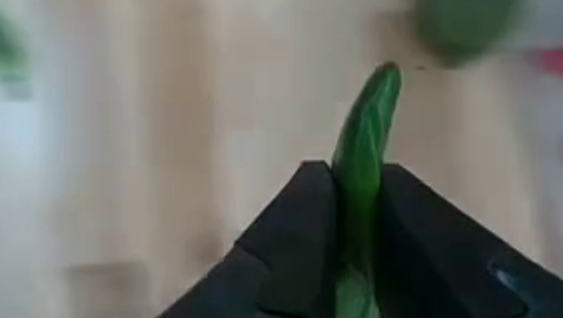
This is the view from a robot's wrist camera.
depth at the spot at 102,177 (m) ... 0.325
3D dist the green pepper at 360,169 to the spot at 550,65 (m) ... 0.304
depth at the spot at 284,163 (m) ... 0.342
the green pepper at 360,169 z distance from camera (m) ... 0.099
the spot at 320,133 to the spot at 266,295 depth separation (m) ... 0.278
